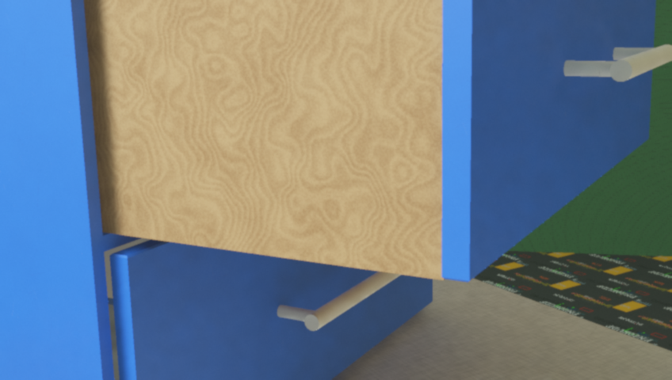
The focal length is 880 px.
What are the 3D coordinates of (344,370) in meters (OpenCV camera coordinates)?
(0.007, 0.142, 0.696)

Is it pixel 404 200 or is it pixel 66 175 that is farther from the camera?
pixel 66 175

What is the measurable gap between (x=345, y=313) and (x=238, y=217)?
0.894 feet

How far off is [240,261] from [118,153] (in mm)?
126

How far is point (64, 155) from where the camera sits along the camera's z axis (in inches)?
17.30

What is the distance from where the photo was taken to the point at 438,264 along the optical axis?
1.203 ft

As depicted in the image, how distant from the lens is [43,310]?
0.469m

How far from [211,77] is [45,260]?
14.1cm

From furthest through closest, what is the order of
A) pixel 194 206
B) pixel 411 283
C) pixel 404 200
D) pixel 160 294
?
pixel 411 283
pixel 160 294
pixel 194 206
pixel 404 200

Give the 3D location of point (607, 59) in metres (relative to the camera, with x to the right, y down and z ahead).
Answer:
(0.168, -0.080, 0.546)

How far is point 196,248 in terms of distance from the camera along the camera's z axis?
500 millimetres

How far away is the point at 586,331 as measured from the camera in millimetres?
765

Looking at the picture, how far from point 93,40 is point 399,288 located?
0.392 m

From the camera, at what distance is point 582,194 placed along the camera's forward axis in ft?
11.920

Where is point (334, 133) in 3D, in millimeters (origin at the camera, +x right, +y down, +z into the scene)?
(-1, -24, 379)

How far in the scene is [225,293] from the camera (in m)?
0.528

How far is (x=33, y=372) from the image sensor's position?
0.484m

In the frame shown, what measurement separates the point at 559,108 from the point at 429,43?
0.445 feet

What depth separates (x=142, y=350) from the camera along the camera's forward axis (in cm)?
46.6

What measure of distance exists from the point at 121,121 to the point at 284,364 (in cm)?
23.1

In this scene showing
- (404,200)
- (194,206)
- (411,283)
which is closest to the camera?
(404,200)

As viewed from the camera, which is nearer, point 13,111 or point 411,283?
point 13,111
